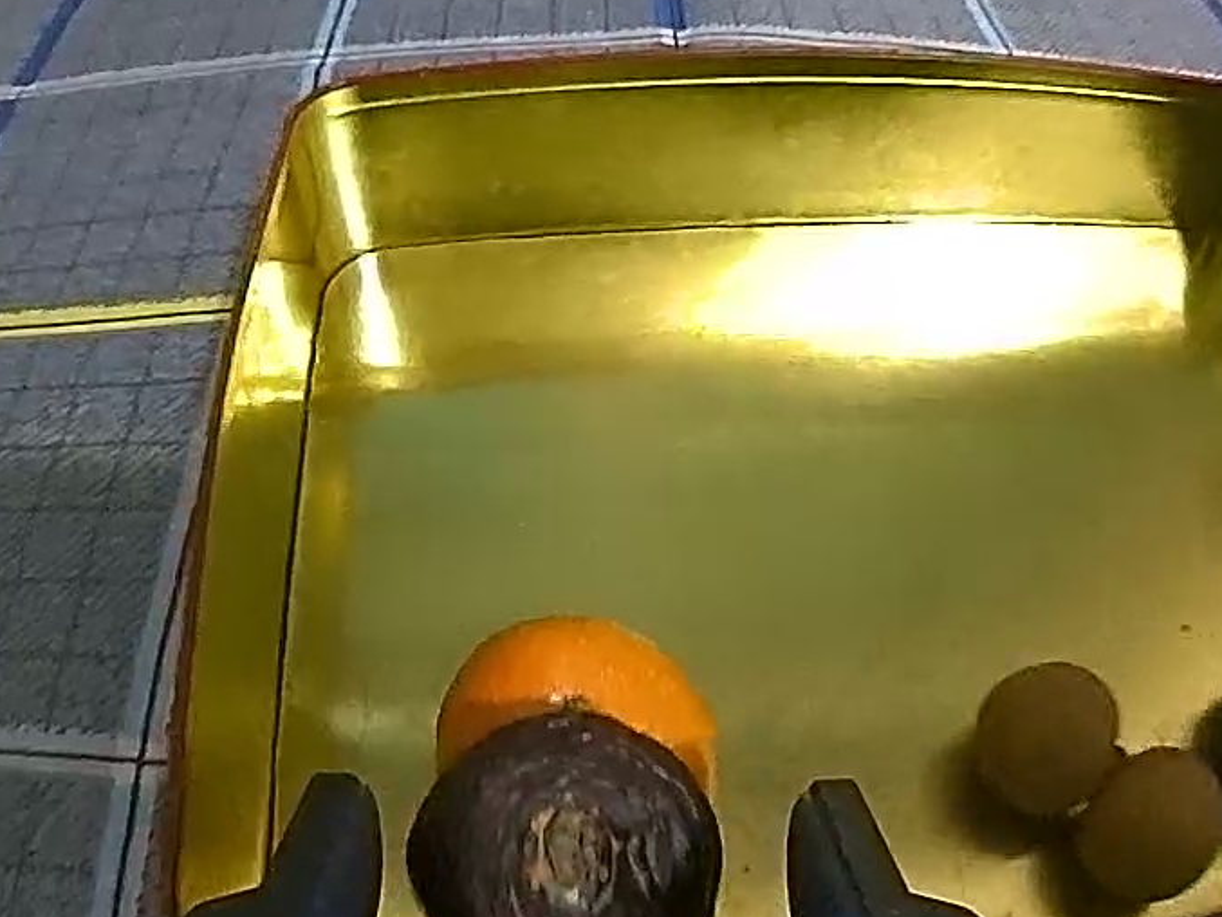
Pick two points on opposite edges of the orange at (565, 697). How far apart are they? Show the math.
Real size ≈ 3.7 cm
Edges: (451, 687), (708, 710)
Apparent size = √((708 − 451)² + (710 − 687)²) = 258 px
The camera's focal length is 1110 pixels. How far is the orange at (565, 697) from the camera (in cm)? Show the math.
Depth = focal length × real size / apparent size = 1110 × 3.7 / 258 = 15.9 cm
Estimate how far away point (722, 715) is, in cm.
18.6
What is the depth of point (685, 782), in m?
0.133
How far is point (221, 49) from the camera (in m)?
0.315
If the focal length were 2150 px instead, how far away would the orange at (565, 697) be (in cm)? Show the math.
Depth = focal length × real size / apparent size = 2150 × 3.7 / 258 = 30.8 cm
